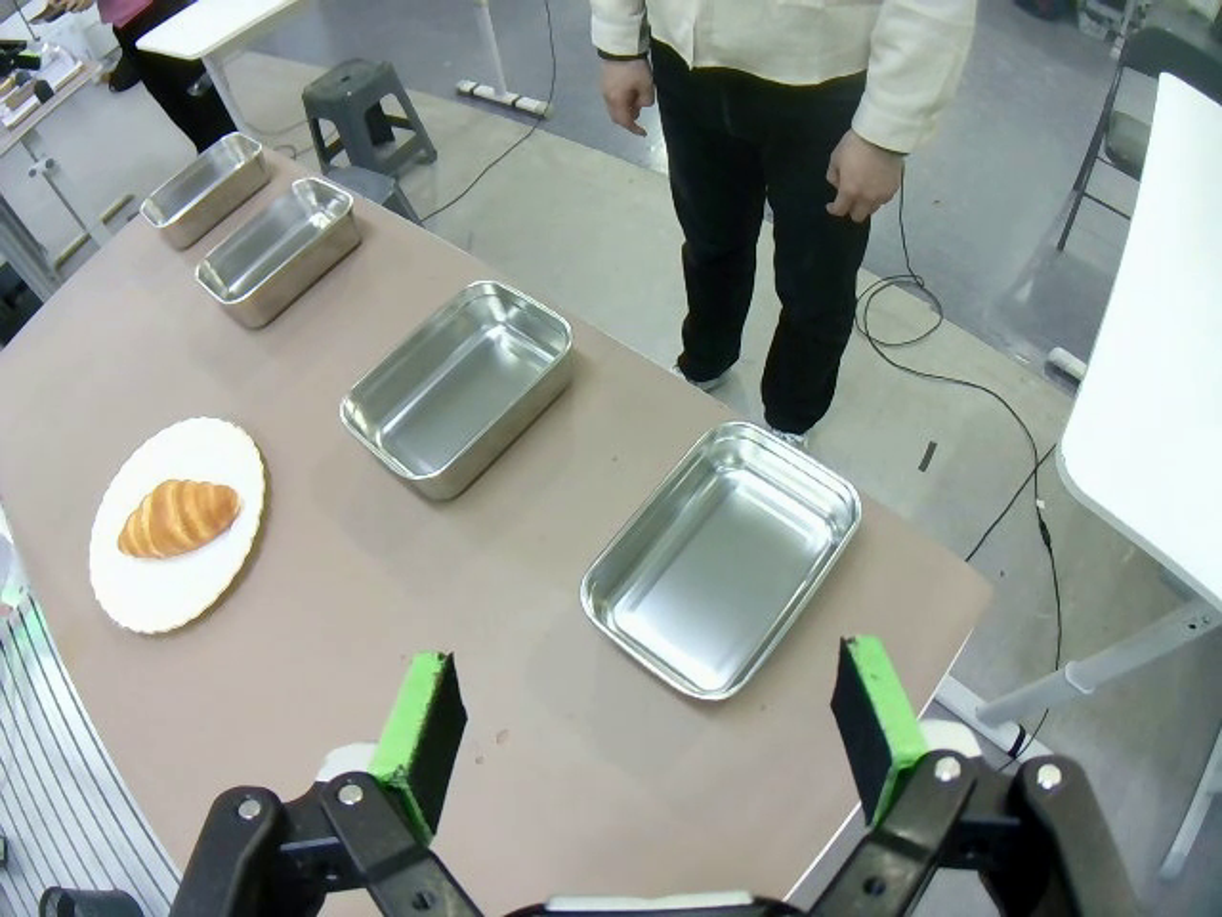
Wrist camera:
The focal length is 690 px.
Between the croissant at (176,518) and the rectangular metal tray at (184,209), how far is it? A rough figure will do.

~48 centimetres

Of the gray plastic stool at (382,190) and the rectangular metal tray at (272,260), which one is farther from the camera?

the gray plastic stool

